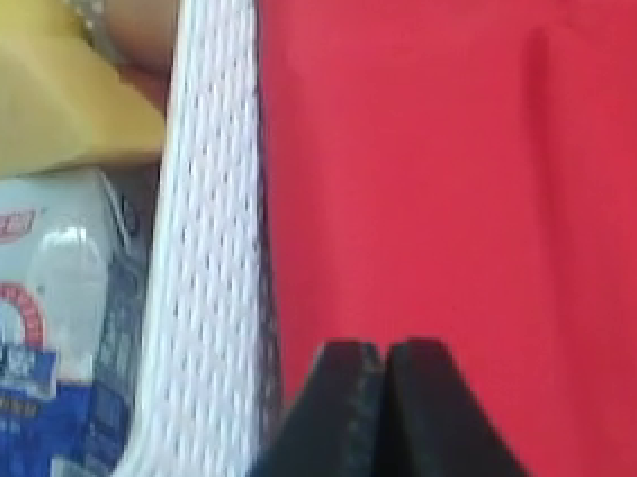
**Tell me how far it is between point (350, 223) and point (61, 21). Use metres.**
~0.126 metres

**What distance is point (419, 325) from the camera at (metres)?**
~0.291 metres

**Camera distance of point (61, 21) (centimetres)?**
~36.0 centimetres

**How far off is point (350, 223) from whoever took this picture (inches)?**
~12.0 inches

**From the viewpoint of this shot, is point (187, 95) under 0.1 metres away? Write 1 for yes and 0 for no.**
0

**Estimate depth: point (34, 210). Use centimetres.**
~31.7 centimetres

